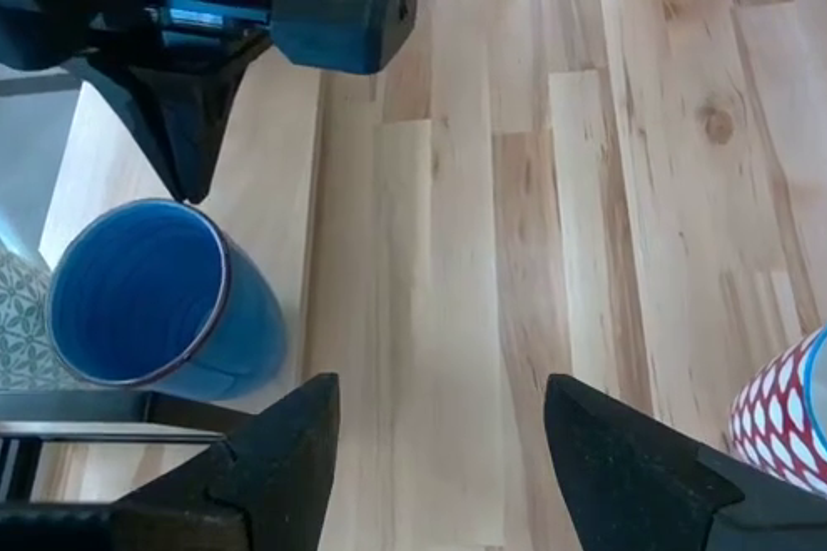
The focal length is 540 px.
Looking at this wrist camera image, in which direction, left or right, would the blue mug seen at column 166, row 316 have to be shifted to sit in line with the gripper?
right

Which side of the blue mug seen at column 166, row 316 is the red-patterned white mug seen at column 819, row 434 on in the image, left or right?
right

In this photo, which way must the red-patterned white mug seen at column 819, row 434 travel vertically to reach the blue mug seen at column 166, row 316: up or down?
up

